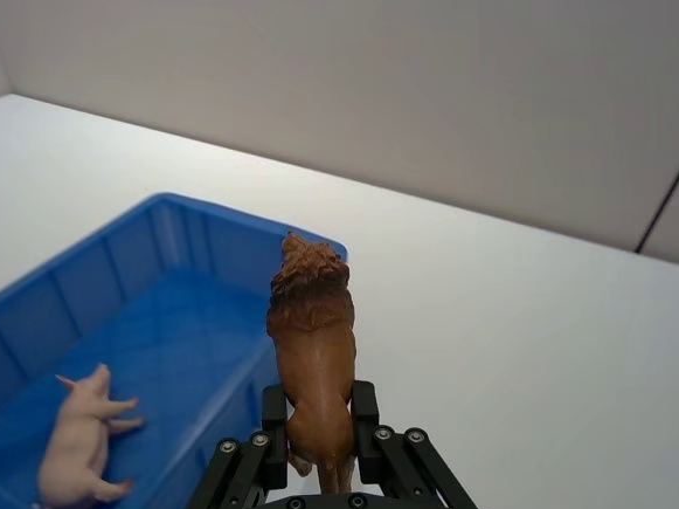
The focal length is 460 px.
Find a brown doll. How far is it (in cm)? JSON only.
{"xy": [311, 313], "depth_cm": 16.9}
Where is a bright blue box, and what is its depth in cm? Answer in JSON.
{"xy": [160, 297], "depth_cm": 38.4}
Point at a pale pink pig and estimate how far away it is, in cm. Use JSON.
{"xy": [71, 485], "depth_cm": 23.2}
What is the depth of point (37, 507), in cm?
24.0
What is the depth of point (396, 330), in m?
0.361
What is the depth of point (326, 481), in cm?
15.3
